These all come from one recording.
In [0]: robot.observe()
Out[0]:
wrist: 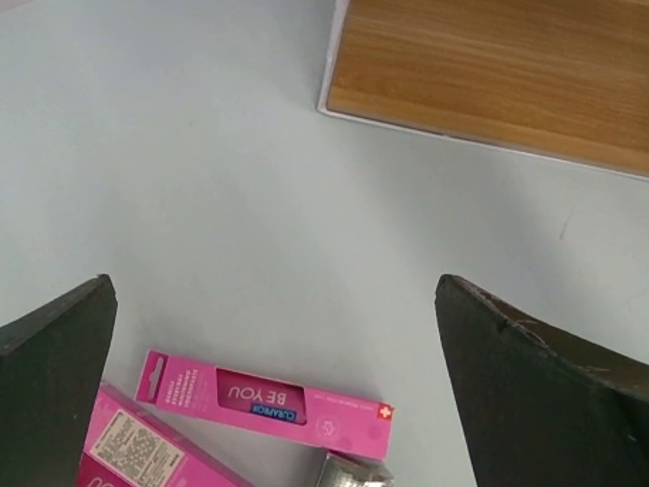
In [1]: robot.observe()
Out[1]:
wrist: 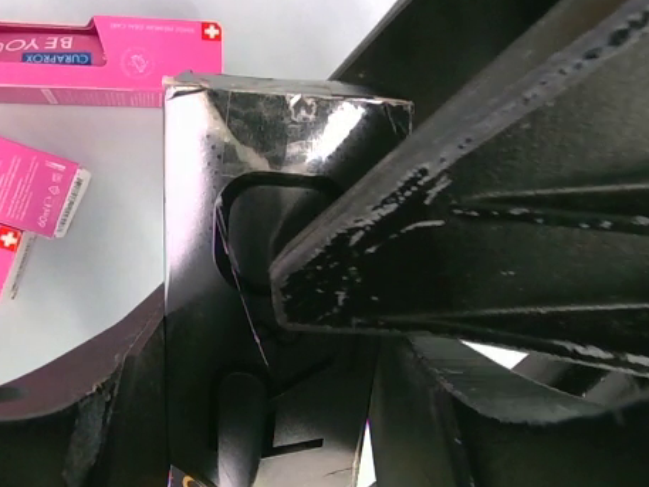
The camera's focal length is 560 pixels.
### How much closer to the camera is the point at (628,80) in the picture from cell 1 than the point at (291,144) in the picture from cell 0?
15.4 inches.

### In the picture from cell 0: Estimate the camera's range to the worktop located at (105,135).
17.5 inches.

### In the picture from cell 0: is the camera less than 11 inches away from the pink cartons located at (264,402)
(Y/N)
N.

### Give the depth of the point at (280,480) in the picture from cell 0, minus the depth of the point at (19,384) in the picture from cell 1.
12.4 inches.

